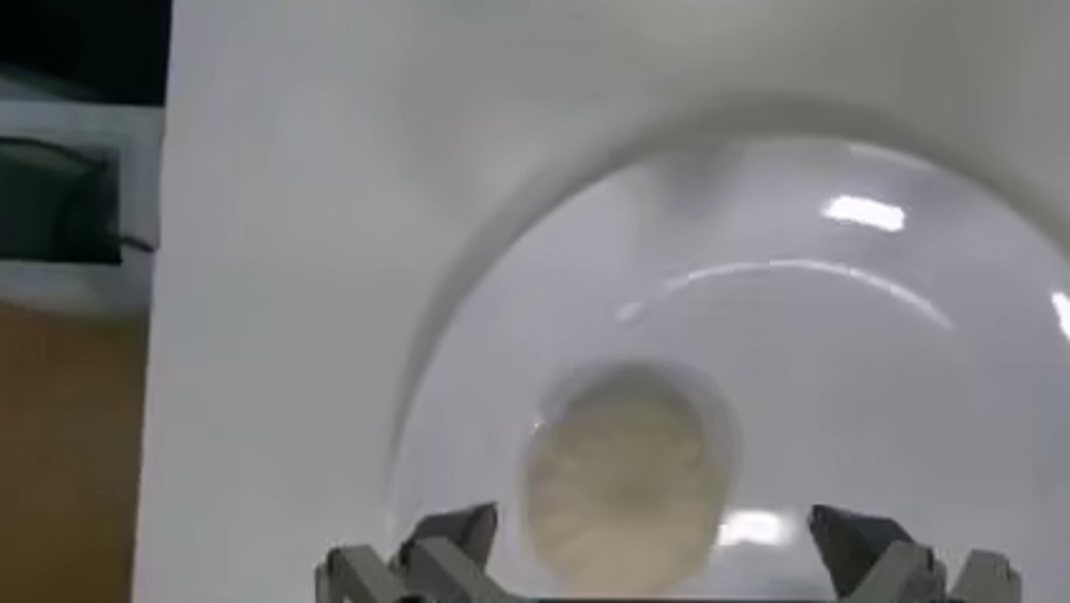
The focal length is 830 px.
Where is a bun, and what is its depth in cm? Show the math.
Position in the image: (624, 480)
Edges: (523, 479), (730, 479)
Apparent size = 730 - 523 = 207 px
Actual size ~ 8.6 cm
Distance from the camera = focal length * actual size / apparent size = 830 * 8.6 / 207 = 34.5 cm
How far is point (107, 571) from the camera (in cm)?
105.8
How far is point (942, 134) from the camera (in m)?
0.355
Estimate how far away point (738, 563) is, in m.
0.346
